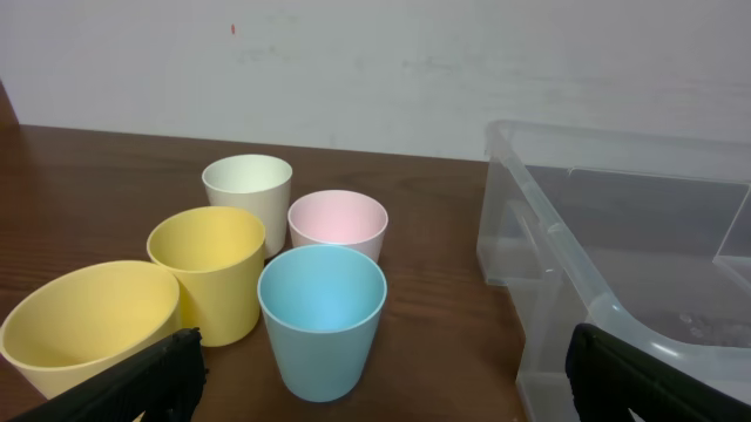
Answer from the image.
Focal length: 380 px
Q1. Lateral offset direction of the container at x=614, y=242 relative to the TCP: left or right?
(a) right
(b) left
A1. a

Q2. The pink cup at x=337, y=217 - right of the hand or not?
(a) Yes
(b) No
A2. b

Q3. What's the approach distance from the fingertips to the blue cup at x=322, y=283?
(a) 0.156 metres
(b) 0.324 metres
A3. a

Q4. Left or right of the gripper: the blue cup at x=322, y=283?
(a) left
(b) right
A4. a

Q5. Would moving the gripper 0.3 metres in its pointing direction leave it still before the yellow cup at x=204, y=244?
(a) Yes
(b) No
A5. b

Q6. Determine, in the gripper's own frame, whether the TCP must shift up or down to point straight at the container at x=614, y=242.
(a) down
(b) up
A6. a

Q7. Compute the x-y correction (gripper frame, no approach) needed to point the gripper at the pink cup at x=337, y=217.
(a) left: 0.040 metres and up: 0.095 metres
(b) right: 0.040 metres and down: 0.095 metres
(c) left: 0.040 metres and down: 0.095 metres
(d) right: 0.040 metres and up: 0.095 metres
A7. c

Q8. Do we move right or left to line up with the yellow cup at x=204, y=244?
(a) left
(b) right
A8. a

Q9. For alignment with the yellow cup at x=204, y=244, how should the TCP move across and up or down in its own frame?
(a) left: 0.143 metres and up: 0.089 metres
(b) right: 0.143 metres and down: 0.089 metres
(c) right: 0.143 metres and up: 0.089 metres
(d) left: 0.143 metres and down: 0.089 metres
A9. d

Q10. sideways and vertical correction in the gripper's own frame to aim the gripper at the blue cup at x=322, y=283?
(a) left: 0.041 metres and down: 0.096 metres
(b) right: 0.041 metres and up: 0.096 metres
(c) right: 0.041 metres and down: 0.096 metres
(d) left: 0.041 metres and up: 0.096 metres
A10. a

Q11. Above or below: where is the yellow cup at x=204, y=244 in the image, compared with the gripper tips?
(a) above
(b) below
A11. a

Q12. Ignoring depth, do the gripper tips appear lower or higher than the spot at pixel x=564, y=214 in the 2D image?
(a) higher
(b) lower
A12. b

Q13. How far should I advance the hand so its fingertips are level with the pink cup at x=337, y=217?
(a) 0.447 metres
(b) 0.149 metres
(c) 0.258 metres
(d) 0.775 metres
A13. c

